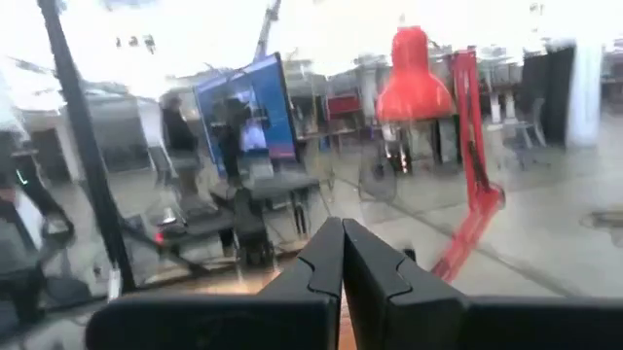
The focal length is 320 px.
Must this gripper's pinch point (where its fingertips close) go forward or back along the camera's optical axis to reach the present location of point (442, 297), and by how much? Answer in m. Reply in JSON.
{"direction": "back", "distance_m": 0.054}

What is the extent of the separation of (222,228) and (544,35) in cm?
502.5

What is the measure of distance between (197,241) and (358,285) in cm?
122.2

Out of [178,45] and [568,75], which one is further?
[568,75]

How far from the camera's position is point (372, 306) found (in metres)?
0.069

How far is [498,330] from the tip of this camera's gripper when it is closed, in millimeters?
75

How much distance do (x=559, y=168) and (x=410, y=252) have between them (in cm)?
526.3

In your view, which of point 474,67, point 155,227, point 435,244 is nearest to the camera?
point 474,67

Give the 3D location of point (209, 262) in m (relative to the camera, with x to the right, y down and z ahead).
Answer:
(-0.343, 0.289, 1.056)

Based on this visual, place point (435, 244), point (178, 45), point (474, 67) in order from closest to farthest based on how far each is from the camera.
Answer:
point (474, 67)
point (435, 244)
point (178, 45)

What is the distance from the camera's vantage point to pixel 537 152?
511.2cm

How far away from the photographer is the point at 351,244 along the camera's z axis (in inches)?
3.29

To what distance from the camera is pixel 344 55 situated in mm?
4241

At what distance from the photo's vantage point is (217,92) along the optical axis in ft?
4.492

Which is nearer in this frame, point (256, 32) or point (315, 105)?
point (256, 32)

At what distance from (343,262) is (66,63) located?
39.50 inches

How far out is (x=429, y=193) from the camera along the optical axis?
452.0cm

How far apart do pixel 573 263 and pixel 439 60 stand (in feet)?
8.882

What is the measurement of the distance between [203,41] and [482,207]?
4.097m

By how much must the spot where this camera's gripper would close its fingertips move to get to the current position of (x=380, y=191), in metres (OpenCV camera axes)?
(1.033, 0.198, 4.745)

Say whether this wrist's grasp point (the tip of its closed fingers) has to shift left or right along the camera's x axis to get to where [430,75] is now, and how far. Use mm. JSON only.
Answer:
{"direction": "right", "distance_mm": 172}

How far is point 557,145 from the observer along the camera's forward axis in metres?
4.971

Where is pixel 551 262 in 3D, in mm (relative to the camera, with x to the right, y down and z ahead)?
(1858, 661, 2428)

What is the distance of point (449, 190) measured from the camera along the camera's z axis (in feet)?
15.088

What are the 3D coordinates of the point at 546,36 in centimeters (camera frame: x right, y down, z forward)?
(315.0, -189.0, 420.4)

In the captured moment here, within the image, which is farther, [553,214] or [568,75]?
[568,75]

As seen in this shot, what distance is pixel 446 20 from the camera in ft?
12.039
